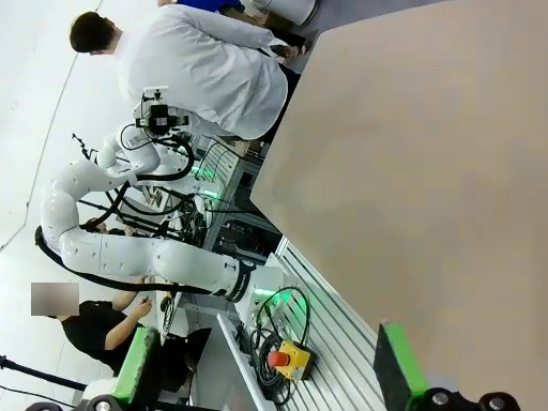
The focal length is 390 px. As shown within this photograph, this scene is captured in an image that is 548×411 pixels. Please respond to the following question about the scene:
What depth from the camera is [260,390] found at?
1.006 meters

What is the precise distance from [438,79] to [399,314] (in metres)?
0.395

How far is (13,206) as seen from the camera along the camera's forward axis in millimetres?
3383

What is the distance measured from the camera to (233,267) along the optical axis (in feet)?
3.629

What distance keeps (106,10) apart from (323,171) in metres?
3.279

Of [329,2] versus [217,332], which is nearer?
[217,332]

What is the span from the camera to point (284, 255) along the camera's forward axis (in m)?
1.221

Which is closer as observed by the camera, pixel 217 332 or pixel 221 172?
pixel 217 332

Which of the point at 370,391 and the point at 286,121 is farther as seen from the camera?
the point at 286,121

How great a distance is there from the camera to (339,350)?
81.7 cm

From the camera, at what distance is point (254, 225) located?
232.8 centimetres

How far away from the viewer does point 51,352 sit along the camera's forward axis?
2.395 meters

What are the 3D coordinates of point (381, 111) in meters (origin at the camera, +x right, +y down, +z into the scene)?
(0.213, -0.186, 0.732)

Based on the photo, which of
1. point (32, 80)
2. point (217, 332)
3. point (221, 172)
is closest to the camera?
point (217, 332)

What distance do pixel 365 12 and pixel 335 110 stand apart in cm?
259.8

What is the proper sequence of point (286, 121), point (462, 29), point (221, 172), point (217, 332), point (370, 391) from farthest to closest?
point (221, 172), point (217, 332), point (286, 121), point (370, 391), point (462, 29)

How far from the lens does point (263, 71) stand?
150.9cm

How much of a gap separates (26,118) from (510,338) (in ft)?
13.117

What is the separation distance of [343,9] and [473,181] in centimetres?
353.3

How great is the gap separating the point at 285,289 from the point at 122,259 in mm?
473

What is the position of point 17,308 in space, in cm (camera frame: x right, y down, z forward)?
(-217.6, 85.1, 269.3)

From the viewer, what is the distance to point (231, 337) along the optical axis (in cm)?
126.5

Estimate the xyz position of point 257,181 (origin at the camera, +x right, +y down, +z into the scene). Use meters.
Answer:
(-0.052, -0.077, 1.232)
